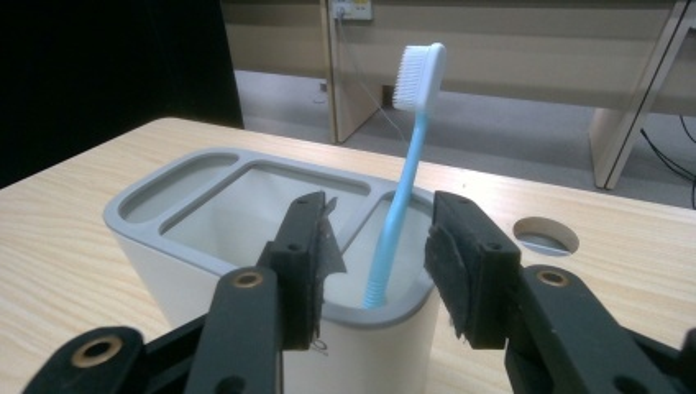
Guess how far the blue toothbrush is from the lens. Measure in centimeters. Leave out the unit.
14.9
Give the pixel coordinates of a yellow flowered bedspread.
no yellow flowered bedspread visible
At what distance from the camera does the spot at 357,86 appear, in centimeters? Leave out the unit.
187.0
